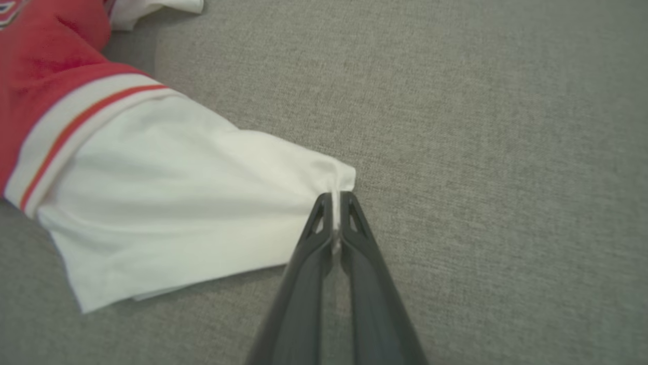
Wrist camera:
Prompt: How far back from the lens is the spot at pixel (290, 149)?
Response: about 11.9 centimeters

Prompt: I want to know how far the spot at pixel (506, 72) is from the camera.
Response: about 13.3 centimeters

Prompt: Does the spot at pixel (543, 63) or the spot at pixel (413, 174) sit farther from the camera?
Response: the spot at pixel (543, 63)

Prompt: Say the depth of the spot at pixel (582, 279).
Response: about 9.5 centimeters

